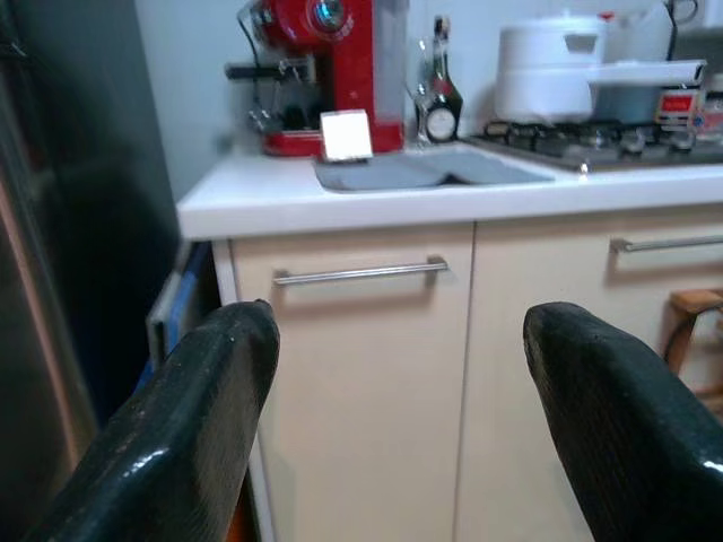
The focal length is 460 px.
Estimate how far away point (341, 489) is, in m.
0.710
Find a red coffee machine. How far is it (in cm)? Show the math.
Pixel: (342, 45)
Edges: (228, 77), (403, 77)
Apparent size = 403 − 228 = 175 px
True size ≈ 32.6 cm
Depth = focal length × true size / apparent size = 460 × 32.6 / 175 = 85.7 cm
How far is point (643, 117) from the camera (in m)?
0.956
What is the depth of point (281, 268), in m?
0.541
